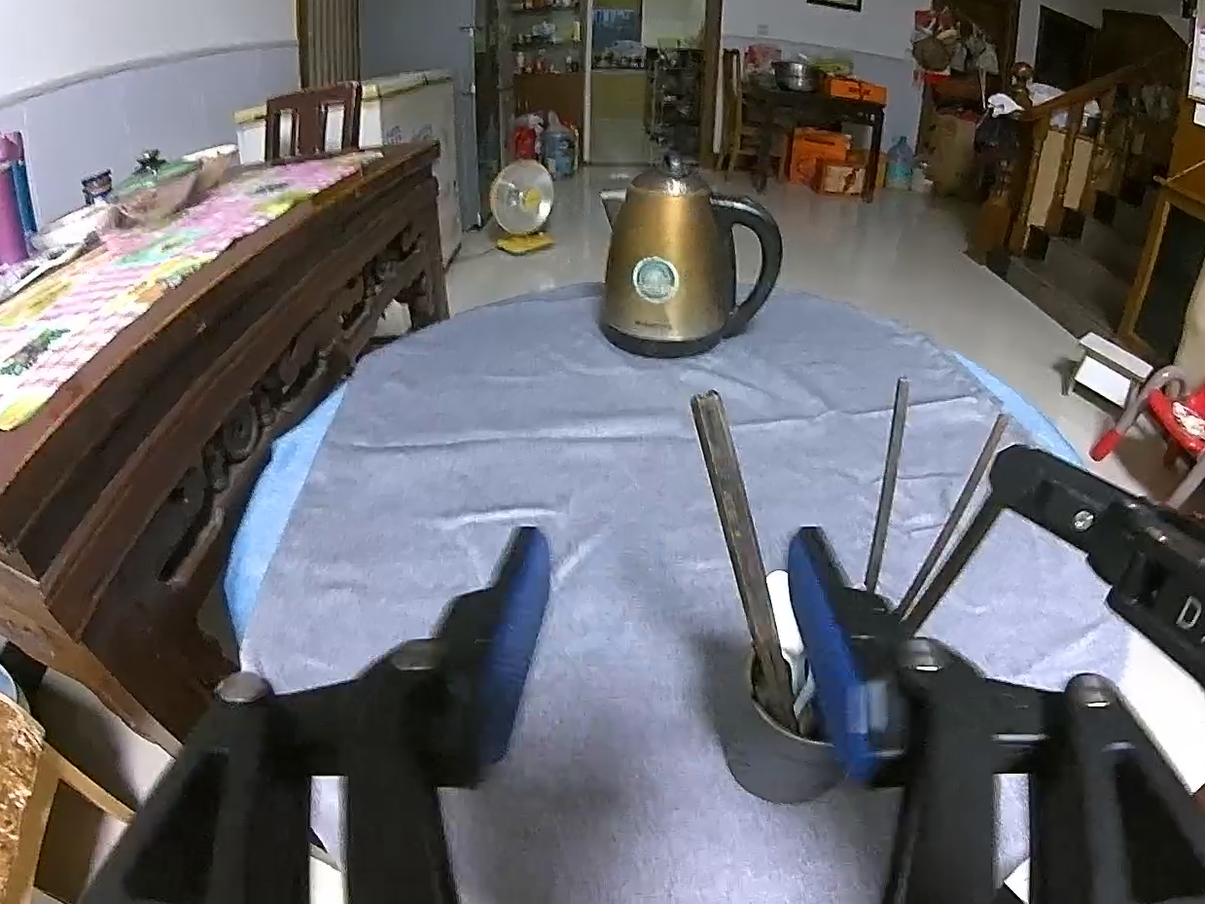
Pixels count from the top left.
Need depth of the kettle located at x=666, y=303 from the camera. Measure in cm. Roughly 69 cm.
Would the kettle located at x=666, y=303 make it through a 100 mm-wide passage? No.
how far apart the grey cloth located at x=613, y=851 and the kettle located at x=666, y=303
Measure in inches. Roughly 22 in.
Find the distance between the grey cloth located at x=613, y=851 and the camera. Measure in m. Roughly 0.26 m.
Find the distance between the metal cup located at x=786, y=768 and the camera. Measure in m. Roughly 0.26 m.
